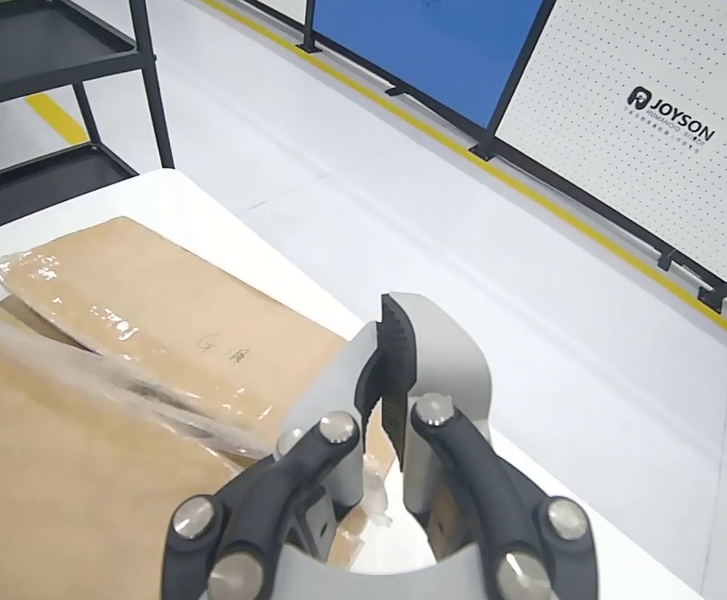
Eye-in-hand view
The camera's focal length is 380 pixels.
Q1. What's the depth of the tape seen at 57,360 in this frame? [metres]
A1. Roughly 0.27 metres.

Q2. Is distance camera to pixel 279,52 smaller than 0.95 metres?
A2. Nope.

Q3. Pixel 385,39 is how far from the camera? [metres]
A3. Roughly 2.09 metres.

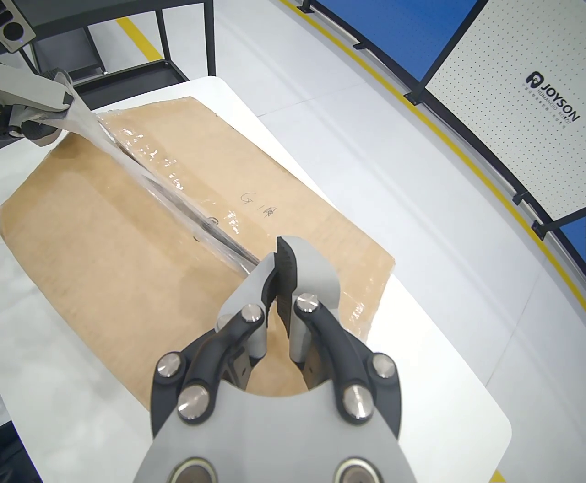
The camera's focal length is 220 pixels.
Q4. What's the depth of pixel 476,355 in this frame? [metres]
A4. Roughly 1.03 metres.

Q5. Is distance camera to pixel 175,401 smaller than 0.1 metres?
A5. Yep.

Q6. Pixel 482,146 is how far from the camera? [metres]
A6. Roughly 1.47 metres.

